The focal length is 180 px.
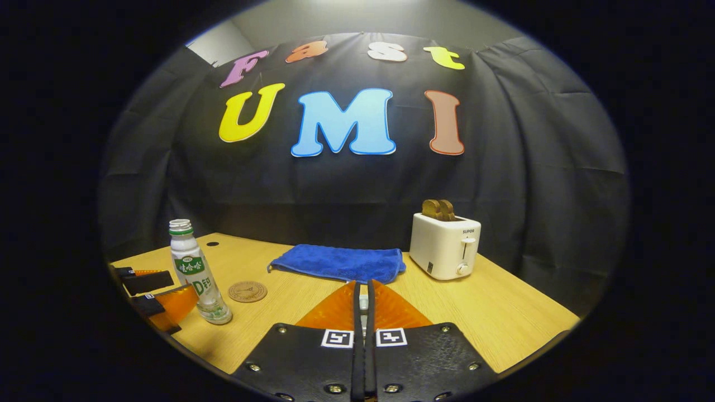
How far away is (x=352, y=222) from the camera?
0.61 metres

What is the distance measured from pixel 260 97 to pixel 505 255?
1.22 meters

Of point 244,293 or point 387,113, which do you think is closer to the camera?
point 244,293

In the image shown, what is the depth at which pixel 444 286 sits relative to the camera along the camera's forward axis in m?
0.35

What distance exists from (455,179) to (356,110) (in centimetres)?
46.4

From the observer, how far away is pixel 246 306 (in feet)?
0.79

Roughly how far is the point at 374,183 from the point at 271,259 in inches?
17.57

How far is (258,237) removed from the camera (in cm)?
63.8

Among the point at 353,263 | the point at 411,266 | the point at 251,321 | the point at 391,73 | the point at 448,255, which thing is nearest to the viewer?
the point at 251,321

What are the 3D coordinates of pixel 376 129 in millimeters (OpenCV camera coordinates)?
(59, -299, 562)

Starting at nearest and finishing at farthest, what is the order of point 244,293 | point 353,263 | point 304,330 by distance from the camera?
1. point 304,330
2. point 244,293
3. point 353,263

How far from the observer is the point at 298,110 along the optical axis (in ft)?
1.82

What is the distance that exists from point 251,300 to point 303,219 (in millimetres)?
389

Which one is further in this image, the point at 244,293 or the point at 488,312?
the point at 244,293

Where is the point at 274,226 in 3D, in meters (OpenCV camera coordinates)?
(-0.325, 0.092, 0.624)

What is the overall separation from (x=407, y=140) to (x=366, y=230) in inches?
15.24

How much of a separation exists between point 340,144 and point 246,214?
0.48 metres

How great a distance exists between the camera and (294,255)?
0.50 metres

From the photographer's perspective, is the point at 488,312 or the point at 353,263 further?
the point at 353,263

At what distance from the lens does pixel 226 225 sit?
0.63 m

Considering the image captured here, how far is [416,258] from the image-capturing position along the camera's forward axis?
1.655ft

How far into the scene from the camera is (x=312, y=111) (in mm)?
558

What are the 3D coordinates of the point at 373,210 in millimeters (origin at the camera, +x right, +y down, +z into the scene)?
(48, 19, 604)
